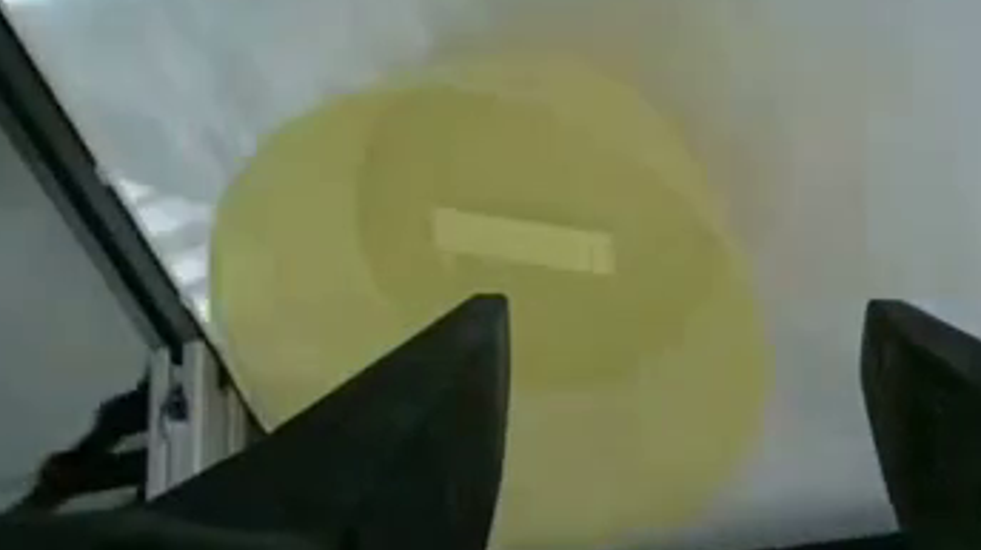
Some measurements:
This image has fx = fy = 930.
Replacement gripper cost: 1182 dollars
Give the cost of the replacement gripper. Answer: The replacement gripper costs 1182 dollars.
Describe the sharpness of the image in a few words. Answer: Blurry and low in detail
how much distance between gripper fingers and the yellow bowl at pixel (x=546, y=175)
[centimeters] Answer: 12.8 cm away.
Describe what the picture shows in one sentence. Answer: Two dark gripper jaws reach over a round yellow dish with a small pale rectangular strip in it, on a whitish surface beside a metal frame.
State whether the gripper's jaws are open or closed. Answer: Open
